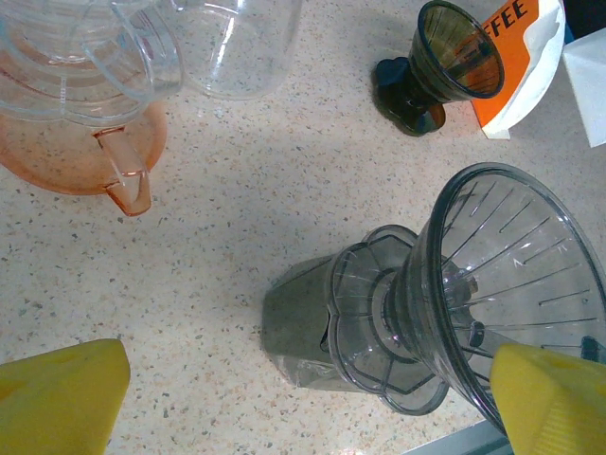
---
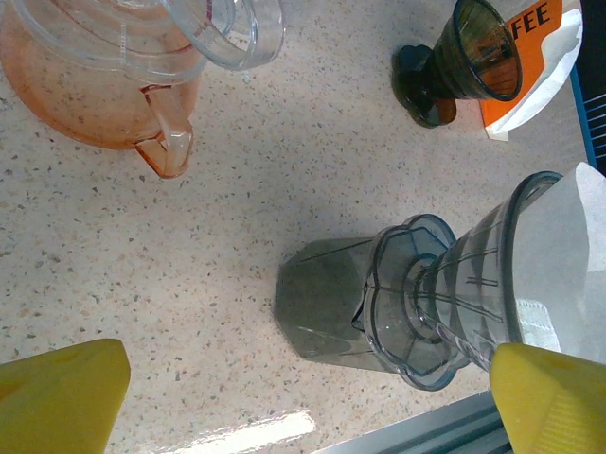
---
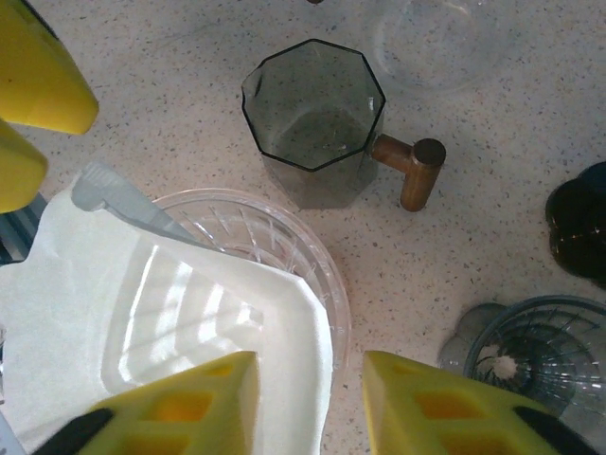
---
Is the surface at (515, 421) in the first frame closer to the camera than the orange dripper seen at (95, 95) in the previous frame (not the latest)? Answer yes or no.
Yes.
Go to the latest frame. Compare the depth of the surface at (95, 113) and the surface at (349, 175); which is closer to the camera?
The surface at (95, 113).
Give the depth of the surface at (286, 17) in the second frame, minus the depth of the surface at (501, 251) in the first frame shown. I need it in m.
0.148 metres.
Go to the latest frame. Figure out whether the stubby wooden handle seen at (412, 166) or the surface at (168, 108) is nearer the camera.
The stubby wooden handle seen at (412, 166).
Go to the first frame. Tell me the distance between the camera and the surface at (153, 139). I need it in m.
~0.265 metres.
